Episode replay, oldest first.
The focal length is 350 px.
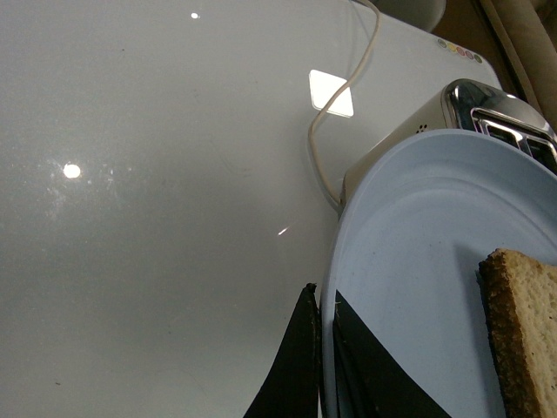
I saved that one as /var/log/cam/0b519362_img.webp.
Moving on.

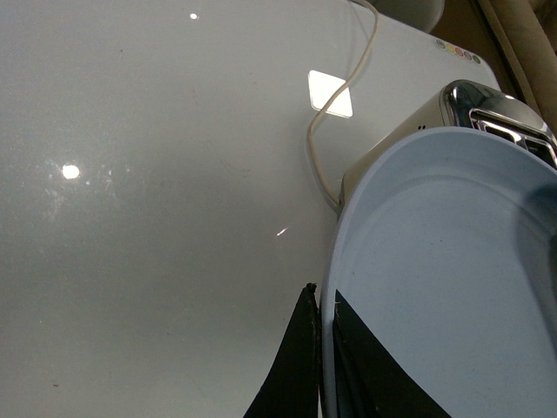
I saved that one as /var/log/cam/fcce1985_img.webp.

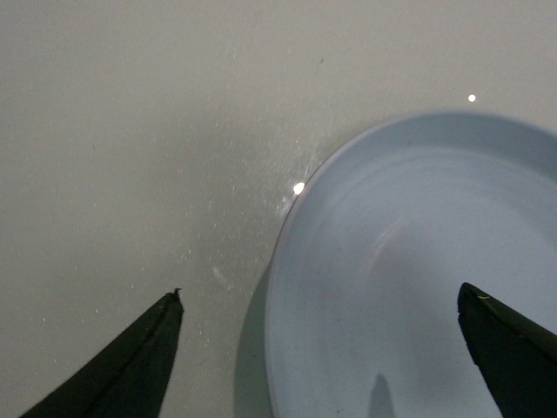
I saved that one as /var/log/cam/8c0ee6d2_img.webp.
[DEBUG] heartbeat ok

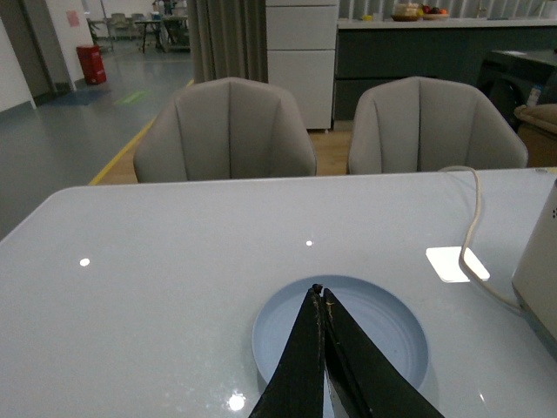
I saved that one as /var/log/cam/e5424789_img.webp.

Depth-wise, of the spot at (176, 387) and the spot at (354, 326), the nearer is the spot at (354, 326).
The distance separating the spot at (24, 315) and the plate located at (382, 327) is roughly 0.48 m.
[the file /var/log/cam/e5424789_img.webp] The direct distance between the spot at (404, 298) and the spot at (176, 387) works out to 0.31 m.
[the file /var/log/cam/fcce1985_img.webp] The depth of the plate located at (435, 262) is 0.14 m.
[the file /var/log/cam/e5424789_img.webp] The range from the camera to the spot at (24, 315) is 0.47 m.
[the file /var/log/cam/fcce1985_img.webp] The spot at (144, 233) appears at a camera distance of 0.32 m.
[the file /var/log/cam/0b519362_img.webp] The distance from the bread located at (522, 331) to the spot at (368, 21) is 0.65 m.
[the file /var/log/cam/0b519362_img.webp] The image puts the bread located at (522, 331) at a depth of 0.13 m.
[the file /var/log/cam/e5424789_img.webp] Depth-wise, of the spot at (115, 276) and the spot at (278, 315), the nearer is the spot at (278, 315).
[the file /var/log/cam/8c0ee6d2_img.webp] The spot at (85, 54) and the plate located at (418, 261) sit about 0.21 m from each other.
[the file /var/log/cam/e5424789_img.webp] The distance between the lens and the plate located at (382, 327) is 0.44 m.
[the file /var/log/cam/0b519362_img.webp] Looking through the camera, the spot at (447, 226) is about 0.16 m away.
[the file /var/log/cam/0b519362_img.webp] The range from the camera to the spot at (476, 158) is 0.16 m.
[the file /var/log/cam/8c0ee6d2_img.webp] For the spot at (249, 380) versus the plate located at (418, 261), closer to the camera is the spot at (249, 380).
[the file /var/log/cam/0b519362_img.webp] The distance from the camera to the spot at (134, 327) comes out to 0.29 m.
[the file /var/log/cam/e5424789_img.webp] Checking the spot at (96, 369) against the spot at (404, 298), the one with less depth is the spot at (96, 369).
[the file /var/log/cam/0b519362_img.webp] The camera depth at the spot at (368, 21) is 0.64 m.
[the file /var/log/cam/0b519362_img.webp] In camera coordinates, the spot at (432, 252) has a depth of 0.15 m.
